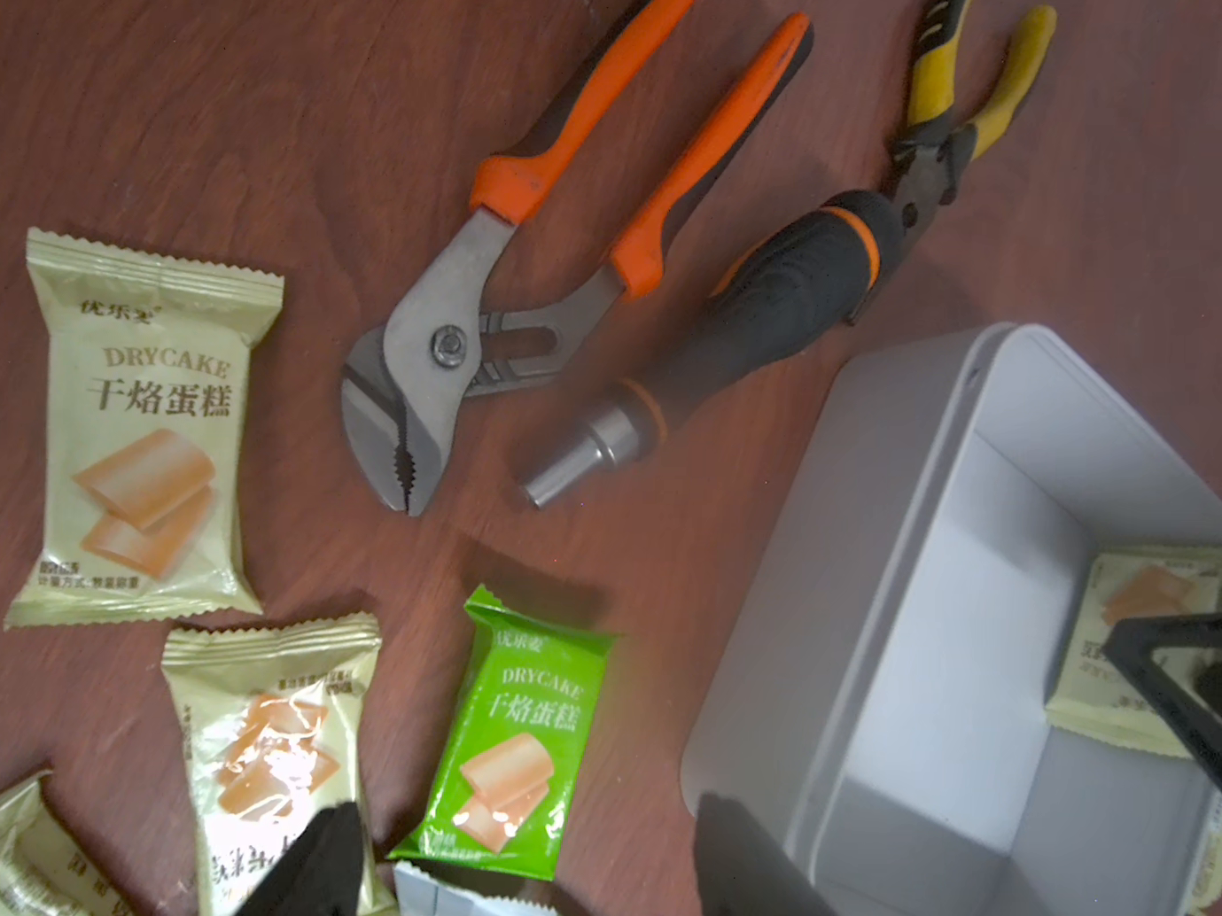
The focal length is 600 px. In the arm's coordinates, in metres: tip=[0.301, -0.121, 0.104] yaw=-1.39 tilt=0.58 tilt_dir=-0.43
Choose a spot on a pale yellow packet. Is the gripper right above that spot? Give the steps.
Pale yellow packet: pixel (159, 327)
Going straight down, the gripper lands at: (429, 657)
Gap right in the picture ≈ -0.067 m
Gap up in the picture ≈ 0.085 m
Picture right, in the arm's axes = (cos(yaw), sin(yaw)) = (cos(-1.39), sin(-1.39)) = (0.180, -0.984)
Picture up, in the arm's axes = (-sin(yaw), cos(yaw)) = (0.984, 0.180)
Move = gap right · picture right + gap up · picture up = -0.067 · (0.180, -0.984) + 0.085 · (0.984, 0.180) = (0.072, 0.081) m
New position = tip + move = (0.301, -0.121) + (0.072, 0.081) = (0.373, -0.040) m
Length of the move = √(0.072² + 0.081²) = 0.108 m
Lined up (within 0.02 m)? 0.108 ≥ 0.02, so no
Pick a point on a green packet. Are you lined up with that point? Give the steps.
Green packet: pixel (502, 792)
Going straight down, the gripper lands at: (429, 657)
Gap right in the picture ≈ 0.019 m
Gap up in the picture ≈ -0.035 m
Picture right, in the arm's axes = (cos(yaw), sin(yaw)) = (cos(-1.39), sin(-1.39)) = (0.180, -0.984)
Picture up, in the arm's axes = (-sin(yaw), cos(yaw)) = (0.984, 0.180)
Move = gap right · picture right + gap up · picture up = 0.019 · (0.180, -0.984) + (-0.035) · (0.984, 0.180) = (-0.031, -0.025) m
New position = tip + move = (0.301, -0.121) + (-0.031, -0.025) = (0.270, -0.146) m
Length of the move = √((-0.031)² + (-0.025)²) = 0.040 m
Lined up (within 0.02 m)? 0.040 ≥ 0.02, so no
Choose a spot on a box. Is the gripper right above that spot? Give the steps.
Box: pixel (999, 843)
Going straight down, the gripper lands at: (429, 657)
Gap right in the picture ≈ 0.252 m
Gap up in the picture ≈ -0.102 m
Picture right, in the arm's axes = (cos(yaw), sin(yaw)) = (cos(-1.39), sin(-1.39)) = (0.180, -0.984)
Picture up, in the arm's axes = (-sin(yaw), cos(yaw)) = (0.984, 0.180)
Move = gap right · picture right + gap up · picture up = 0.252 · (0.180, -0.984) + (-0.102) · (0.984, 0.180) = (-0.055, -0.266) m
New position = tip + move = (0.301, -0.121) + (-0.055, -0.266) = (0.246, -0.387) m
Length of the move = √((-0.055)² + (-0.266)²) = 0.272 m
Lined up (within 0.02 m)? 0.272 ≥ 0.02, so no
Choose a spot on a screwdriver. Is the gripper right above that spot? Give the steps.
Screwdriver: pixel (797, 286)
Going straight down, the gripper lands at: (429, 657)
Gap right in the picture ≈ 0.110 m
Gap up in the picture ≈ 0.106 m
Picture right, in the arm's axes = (cos(yaw), sin(yaw)) = (cos(-1.39), sin(-1.39)) = (0.180, -0.984)
Picture up, in the arm's axes = (-sin(yaw), cos(yaw)) = (0.984, 0.180)
Move = gap right · picture right + gap up · picture up = 0.110 · (0.180, -0.984) + 0.106 · (0.984, 0.180) = (0.124, -0.089) m
New position = tip + move = (0.301, -0.121) + (0.124, -0.089) = (0.425, -0.210) m
Length of the move = √(0.124² + (-0.089)²) = 0.153 m
Lined up (within 0.02 m)? 0.153 ≥ 0.02, so no
